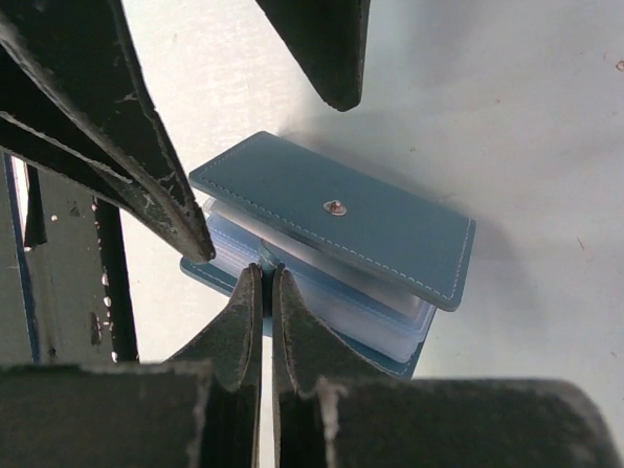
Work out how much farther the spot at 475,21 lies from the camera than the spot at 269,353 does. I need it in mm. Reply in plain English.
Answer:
The spot at 475,21 is farther by 120 mm.
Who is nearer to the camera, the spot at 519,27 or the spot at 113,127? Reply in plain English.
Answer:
That's the spot at 113,127.
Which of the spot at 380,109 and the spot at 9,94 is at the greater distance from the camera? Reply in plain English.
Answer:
That would be the spot at 380,109.
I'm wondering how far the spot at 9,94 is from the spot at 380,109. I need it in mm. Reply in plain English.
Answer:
I'd say 157 mm.
